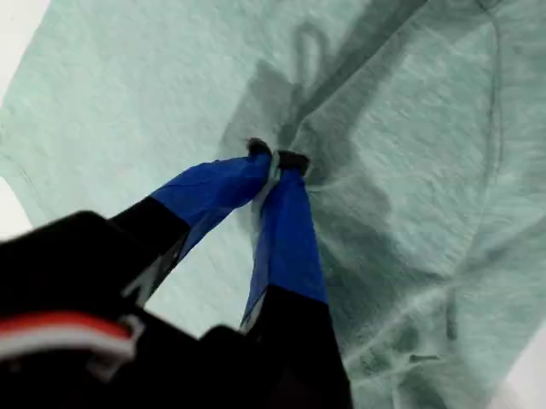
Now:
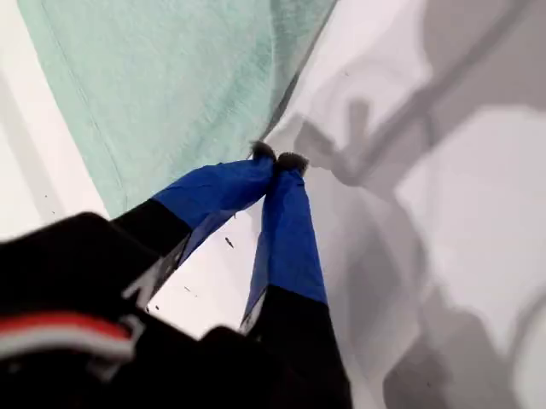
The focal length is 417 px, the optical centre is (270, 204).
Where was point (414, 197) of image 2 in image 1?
out of view
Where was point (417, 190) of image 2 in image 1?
out of view
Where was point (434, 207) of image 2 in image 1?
out of view
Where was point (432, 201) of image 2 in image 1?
out of view
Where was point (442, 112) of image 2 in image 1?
out of view
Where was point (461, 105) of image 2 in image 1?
out of view
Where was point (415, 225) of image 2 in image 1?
out of view
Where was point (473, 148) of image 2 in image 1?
out of view
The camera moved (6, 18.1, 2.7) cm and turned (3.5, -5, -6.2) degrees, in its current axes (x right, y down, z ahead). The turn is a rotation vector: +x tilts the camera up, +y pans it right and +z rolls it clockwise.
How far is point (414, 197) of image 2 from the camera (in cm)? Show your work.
Same point in image 1: out of view, so can't triangulate
Estimated depth ≈ 15.5 cm
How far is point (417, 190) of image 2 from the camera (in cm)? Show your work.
Same point in image 1: out of view, so can't triangulate
Estimated depth ≈ 15.4 cm
